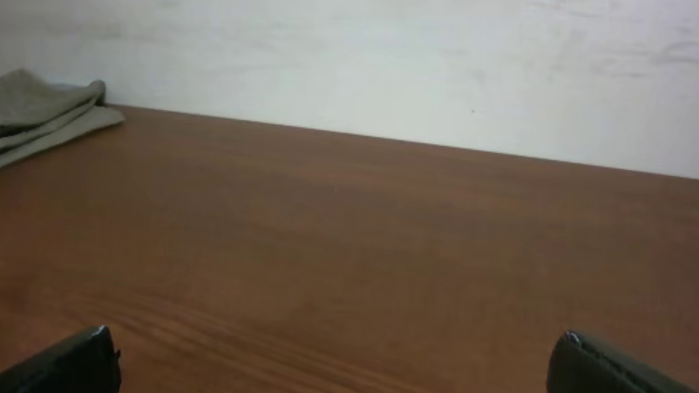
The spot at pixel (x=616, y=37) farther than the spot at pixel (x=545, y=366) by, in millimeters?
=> 194 millimeters
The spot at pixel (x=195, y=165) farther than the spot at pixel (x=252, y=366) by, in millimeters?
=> 272 millimeters
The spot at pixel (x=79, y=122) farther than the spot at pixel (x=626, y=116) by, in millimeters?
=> 156 millimeters
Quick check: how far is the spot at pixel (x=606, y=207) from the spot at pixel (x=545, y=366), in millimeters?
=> 247 millimeters
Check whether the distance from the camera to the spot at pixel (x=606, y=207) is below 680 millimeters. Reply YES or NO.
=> YES
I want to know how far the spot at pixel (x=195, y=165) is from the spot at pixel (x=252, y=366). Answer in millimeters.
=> 340 millimeters
